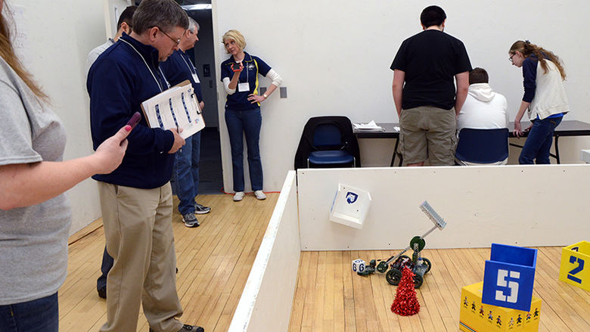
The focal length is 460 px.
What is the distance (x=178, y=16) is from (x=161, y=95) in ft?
1.04

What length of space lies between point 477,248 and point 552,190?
22.2 inches

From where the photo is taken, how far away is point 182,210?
389 cm

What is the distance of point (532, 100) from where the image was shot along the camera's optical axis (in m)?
3.83

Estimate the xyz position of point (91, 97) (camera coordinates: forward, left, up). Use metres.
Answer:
(1.74, 0.77, 0.26)

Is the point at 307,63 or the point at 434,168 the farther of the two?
the point at 307,63

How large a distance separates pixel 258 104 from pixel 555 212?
2.74 metres

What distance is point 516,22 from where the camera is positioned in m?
4.38

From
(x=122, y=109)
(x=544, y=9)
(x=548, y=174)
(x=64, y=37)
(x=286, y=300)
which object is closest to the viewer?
(x=122, y=109)

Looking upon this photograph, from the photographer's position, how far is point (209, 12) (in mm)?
8609

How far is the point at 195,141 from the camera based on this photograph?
402 cm

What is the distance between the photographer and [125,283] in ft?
6.16

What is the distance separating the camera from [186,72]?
321cm

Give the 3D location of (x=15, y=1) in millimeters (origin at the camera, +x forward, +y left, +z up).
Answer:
(3100, 1885, 1112)

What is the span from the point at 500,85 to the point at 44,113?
4.38 m

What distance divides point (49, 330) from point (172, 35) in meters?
1.17

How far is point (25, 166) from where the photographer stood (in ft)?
3.04

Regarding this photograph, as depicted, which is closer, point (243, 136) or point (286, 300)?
point (286, 300)

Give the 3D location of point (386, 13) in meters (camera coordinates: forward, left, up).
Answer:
(4.44, -0.89, 1.48)

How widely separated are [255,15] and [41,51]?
1.98m

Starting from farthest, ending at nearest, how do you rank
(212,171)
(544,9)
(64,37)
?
(212,171) → (544,9) → (64,37)

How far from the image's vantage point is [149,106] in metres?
1.76

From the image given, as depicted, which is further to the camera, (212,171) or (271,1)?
(212,171)
